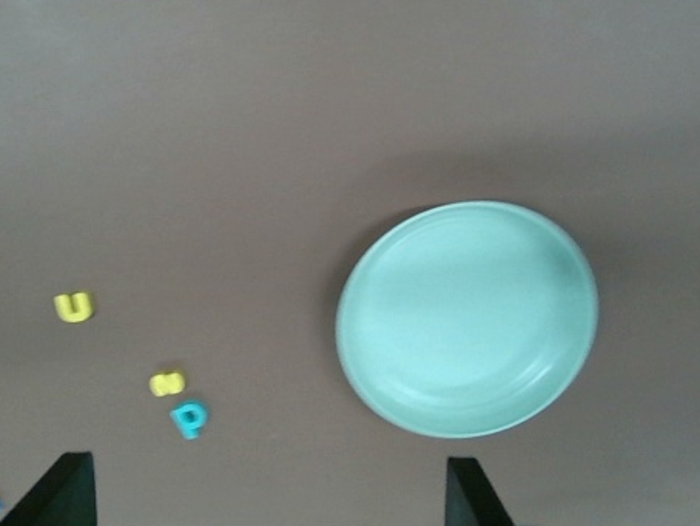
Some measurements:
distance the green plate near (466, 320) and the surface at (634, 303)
Just about 14 cm.
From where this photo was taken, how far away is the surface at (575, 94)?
Estimated at 44 cm.
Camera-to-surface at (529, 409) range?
Approximately 50 cm.
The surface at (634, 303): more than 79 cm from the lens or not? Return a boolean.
False
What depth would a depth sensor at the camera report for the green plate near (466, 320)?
49 cm or so.
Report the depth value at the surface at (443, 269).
The camera is 47 cm from the surface at (443, 269).
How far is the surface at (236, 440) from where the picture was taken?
Depth: 52 cm.
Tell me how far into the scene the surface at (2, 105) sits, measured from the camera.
About 42 cm from the camera.
